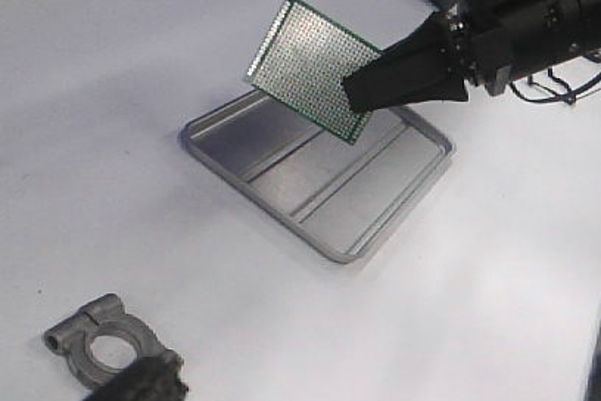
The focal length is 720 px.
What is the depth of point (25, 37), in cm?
47.8
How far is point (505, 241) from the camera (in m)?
0.600
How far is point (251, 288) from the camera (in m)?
0.421
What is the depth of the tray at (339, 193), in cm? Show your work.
True size ≈ 14.7 cm
Edges: (249, 93), (404, 210)
Size in pixels = √((404 - 249)² + (210 - 93)²) = 194 px
Depth = focal length × true size / size in pixels = 720 × 14.7 / 194 = 54.6 cm
